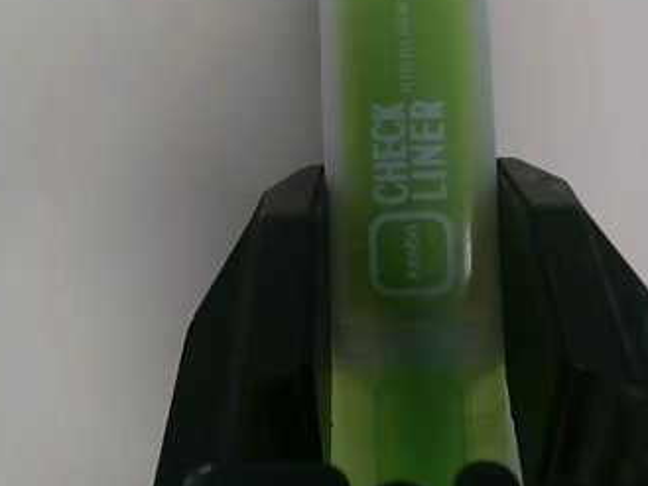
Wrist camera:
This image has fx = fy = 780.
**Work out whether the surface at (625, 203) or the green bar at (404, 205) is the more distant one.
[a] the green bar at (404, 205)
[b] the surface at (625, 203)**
b

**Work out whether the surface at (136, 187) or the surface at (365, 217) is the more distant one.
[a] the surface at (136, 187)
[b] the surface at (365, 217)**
a

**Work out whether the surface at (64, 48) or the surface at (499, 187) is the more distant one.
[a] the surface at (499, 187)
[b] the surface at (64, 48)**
b

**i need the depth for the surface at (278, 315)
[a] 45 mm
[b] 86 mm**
b

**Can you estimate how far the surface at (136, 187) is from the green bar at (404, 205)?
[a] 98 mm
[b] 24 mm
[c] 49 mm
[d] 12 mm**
a

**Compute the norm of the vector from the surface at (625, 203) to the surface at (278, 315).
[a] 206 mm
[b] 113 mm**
b

